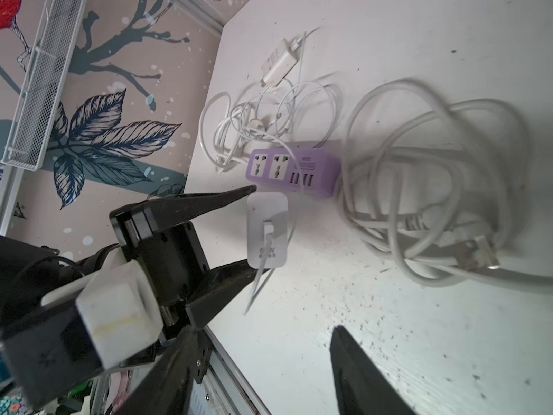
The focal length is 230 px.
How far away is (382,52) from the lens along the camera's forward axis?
0.272 m

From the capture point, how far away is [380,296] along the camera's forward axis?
0.744ft

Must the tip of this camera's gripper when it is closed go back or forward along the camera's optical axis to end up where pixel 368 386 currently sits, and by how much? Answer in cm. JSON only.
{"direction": "back", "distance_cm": 2.9}

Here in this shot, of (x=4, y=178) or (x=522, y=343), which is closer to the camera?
(x=522, y=343)

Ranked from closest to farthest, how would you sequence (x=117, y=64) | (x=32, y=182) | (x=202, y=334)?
(x=202, y=334) < (x=32, y=182) < (x=117, y=64)

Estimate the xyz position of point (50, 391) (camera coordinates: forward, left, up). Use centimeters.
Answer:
(8.2, 8.4, -6.4)

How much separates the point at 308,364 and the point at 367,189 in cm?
19.4

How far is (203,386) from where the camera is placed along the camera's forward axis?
1.347 feet

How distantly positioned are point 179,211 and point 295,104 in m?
0.279

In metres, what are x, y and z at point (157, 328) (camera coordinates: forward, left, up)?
(0.104, 0.055, -0.051)

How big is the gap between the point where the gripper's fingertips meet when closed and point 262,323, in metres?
0.262

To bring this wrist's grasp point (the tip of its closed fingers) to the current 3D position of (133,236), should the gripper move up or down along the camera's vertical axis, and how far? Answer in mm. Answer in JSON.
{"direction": "up", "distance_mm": 30}

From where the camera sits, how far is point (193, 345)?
0.087 meters

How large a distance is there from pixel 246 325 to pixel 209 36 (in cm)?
79.9

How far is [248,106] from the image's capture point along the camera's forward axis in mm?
463

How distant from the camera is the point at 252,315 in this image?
35.5 centimetres

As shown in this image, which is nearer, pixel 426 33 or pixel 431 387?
pixel 431 387

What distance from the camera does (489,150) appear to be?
18.8cm

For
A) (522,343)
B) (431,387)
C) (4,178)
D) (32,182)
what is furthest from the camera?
(32,182)

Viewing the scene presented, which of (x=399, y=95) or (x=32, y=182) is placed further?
(x=32, y=182)

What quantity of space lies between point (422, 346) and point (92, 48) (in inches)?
33.03

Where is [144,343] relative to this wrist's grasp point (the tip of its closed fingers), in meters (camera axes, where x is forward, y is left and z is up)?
(0.002, 0.050, -0.005)

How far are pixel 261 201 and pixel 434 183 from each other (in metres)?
0.158

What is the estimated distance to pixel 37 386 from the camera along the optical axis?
81 millimetres

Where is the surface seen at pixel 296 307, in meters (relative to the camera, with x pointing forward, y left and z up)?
(0.296, -0.024, -0.117)

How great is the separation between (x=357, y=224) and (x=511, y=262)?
0.360 ft

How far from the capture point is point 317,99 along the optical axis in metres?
0.336
